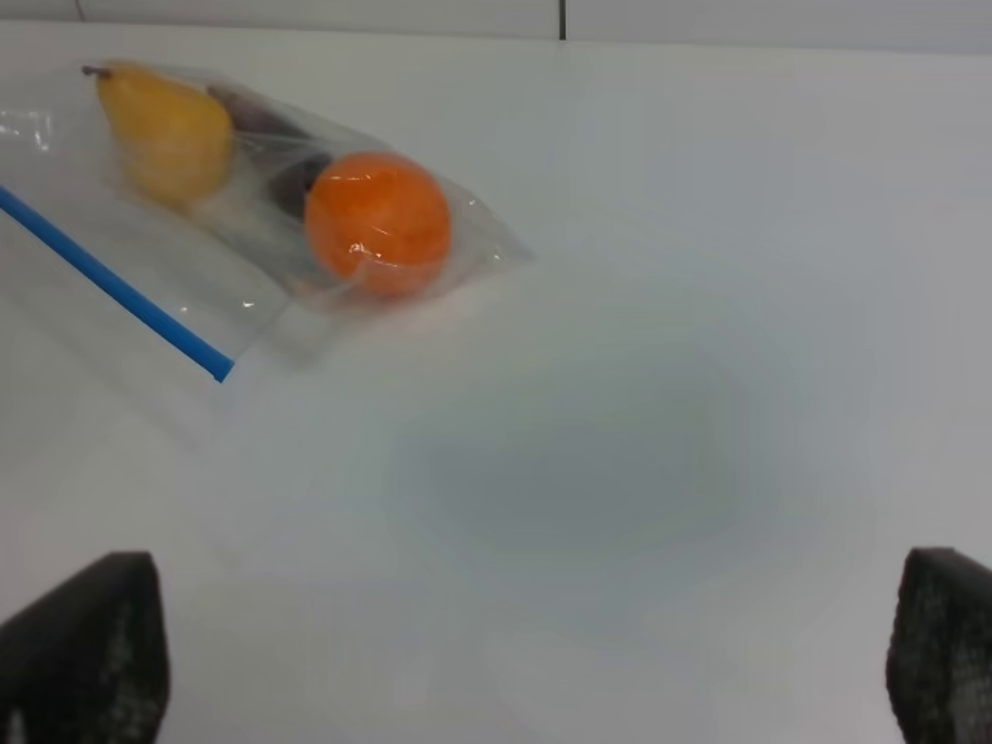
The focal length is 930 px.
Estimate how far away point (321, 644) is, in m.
0.369
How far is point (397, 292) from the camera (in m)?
0.503
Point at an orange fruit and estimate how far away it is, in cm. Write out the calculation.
Pixel: (375, 220)
Endpoints: (316, 182), (444, 263)
Apparent size = √((444 − 316)² + (263 − 182)²) = 151 px
True size ≈ 7.9 cm
Distance from the camera = focal length × true size ÷ apparent size = 930 × 7.9 ÷ 151 = 48.7 cm
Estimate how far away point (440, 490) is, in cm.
41.6
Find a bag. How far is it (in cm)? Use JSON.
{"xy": [264, 200], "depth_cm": 56.3}
